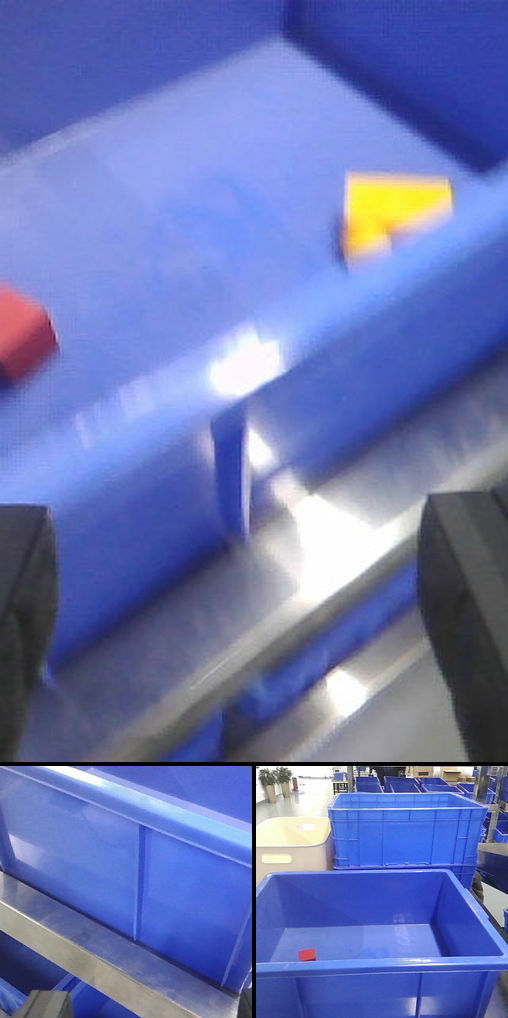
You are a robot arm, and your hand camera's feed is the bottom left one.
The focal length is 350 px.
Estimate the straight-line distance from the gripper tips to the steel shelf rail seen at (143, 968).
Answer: ~212 millimetres
